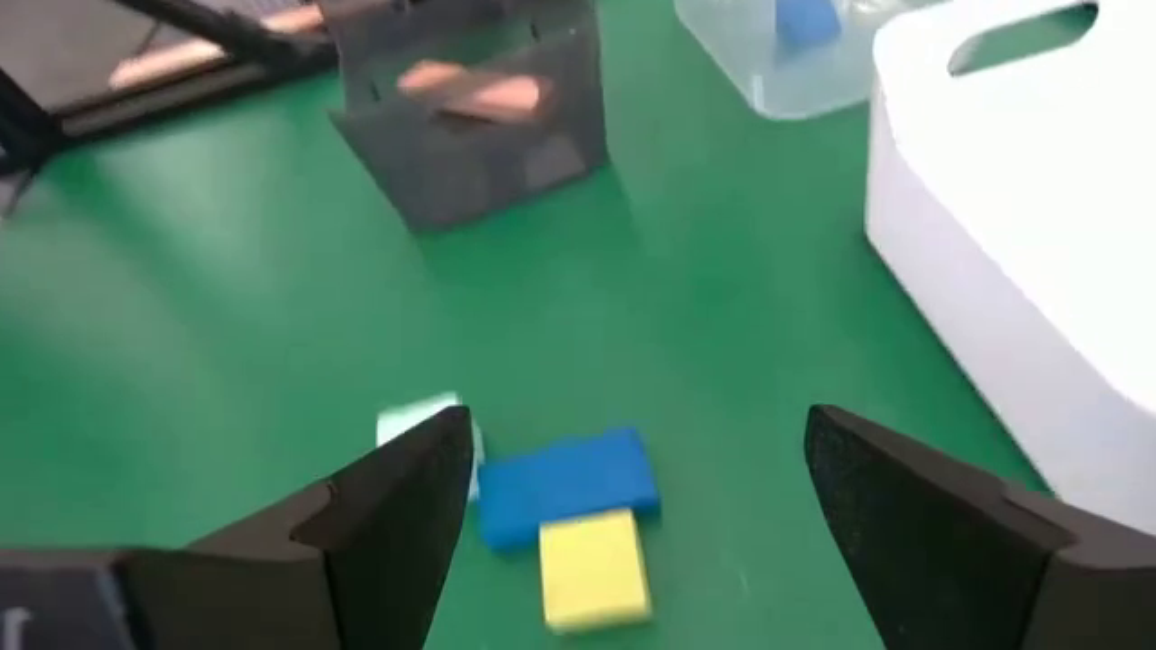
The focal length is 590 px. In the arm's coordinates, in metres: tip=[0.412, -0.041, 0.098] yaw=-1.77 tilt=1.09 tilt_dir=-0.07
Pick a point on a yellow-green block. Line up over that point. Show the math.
Yellow-green block: at (596, 596)
Going straight down, the gripper lands at: (688, 596)
Gap right in the image ≈ -0.027 m
Gap up in the image ≈ -0.002 m
Image right, in the arm's axes = (cos(yaw), sin(yaw)) = (cos(-1.77), sin(-1.77)) = (-0.198, -0.980)
Image up, in the arm's axes = (-sin(yaw), cos(yaw)) = (0.980, -0.198)
Move = gap right * image right + gap up * image up = -0.027 * (-0.198, -0.980) + (-0.002) * (0.980, -0.198) = (0.003, 0.027) m
New position = tip + move = (0.412, -0.041) + (0.003, 0.027) = (0.415, -0.014) m
Distance to move = sqrt(0.003^2 + 0.027^2) = 0.027 m
Lined up already (within 0.02 m)? 0.027 >= 0.02, so no
